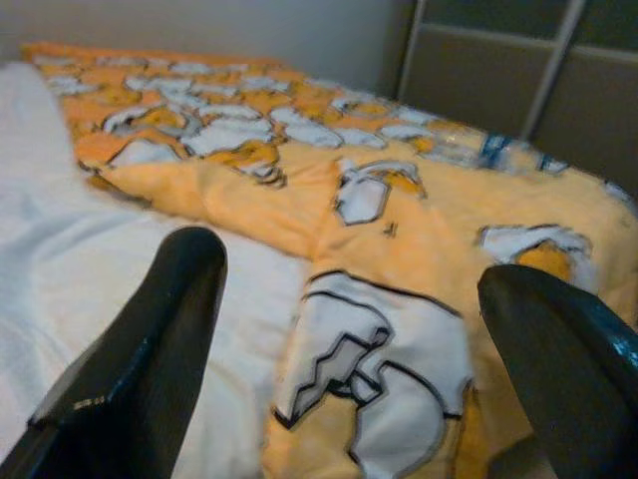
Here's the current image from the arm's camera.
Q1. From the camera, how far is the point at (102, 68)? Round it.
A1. 1.06 m

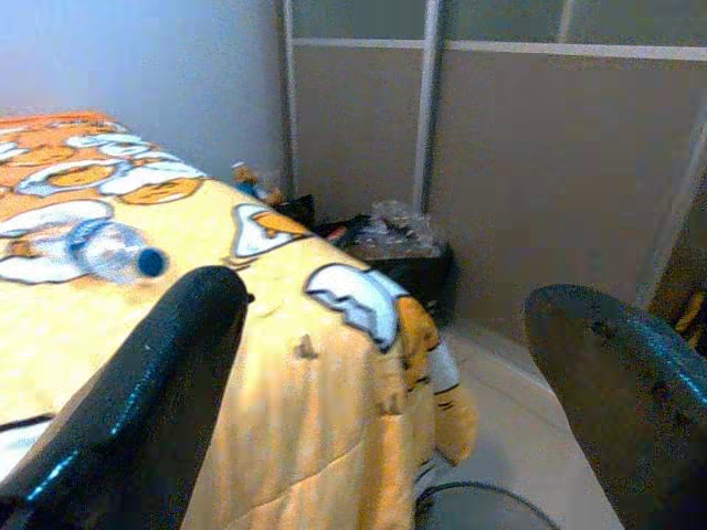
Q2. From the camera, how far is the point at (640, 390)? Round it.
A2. 0.07 m

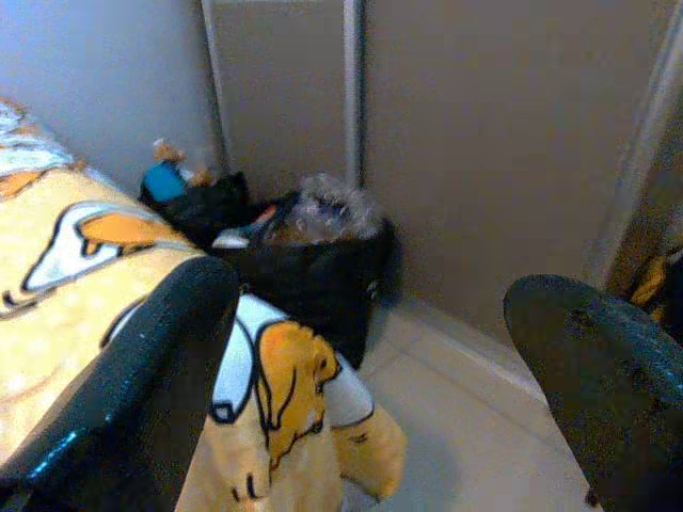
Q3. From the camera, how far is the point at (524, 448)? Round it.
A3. 0.89 m

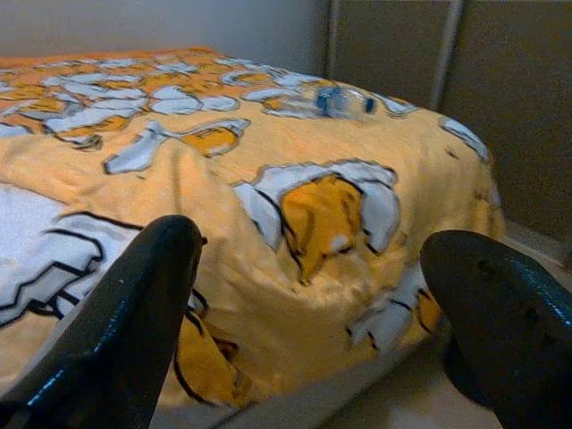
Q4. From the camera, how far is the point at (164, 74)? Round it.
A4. 1.10 m

